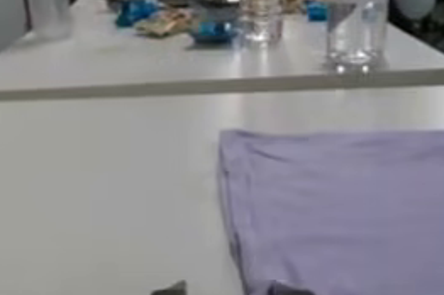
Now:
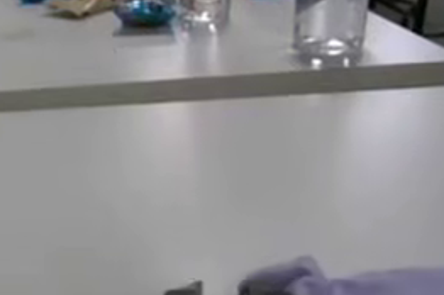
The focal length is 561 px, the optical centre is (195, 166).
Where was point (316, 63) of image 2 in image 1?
[340, 69]
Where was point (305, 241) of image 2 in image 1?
[292, 172]
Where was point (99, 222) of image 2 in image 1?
[158, 159]
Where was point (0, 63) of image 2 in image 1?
[99, 68]
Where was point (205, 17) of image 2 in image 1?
[261, 36]
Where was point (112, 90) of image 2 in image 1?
[179, 87]
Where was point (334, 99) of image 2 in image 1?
[345, 93]
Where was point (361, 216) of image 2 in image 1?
[336, 160]
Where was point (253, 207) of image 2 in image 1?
[262, 154]
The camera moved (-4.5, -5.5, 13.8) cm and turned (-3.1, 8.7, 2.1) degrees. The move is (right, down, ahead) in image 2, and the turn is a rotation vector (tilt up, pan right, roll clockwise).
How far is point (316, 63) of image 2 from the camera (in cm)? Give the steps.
Same point in image 1: (340, 69)
Lens distortion: small
With the camera's turn undone = (340, 69) rotated by (3.1, -8.7, -2.1) degrees = (249, 37)
Parallax in x = 249 − 316 = -67 px
Pixels from centre = 249 − 195 = 54 px
Depth = (focal length × move right − pixels from centre × move ahead) ÷ parallax = (561 × (-4.5) − 54 × 13.8) ÷ (-67) = (-2524.5 − 745.2) ÷ (-67) = -3269.7 ÷ (-67) = 48.8 cm
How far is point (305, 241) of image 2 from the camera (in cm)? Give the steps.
Same point in image 1: (292, 172)
Lens distortion: small
With the camera's turn undone = (292, 172) rotated by (3.1, -8.7, -2.1) degrees = (206, 140)
Parallax in y = 140 − 241 = -101 px
Pixels from centre = 140 − 166 = -26 px
Depth = (focal length × move down − pixels from centre × move ahead) ÷ parallax = (561 × (-5.5) − (-26) × 13.8) ÷ (-101) = (-3085.5 − (-358.8)) ÷ (-101) = -2726.7 ÷ (-101) = 27.0 cm
